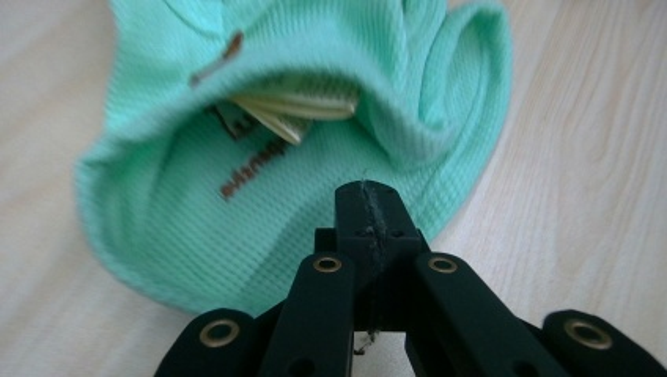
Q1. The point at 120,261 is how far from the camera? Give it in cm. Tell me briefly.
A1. The point at 120,261 has a depth from the camera of 10.5 centimeters.

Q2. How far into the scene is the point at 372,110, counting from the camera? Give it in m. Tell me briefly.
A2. Seen from the camera, the point at 372,110 lies at a depth of 0.096 meters.

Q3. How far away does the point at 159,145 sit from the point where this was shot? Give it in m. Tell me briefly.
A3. The point at 159,145 lies at roughly 0.095 meters from the camera.

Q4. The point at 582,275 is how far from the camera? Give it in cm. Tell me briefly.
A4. The z-distance from the camera to the point at 582,275 is 12.4 centimeters.

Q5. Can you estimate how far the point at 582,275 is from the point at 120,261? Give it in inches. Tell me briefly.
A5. The Euclidean distance from the point at 120,261 to the point at 582,275 measures 6.2 inches.

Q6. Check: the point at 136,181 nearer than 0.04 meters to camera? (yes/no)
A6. No

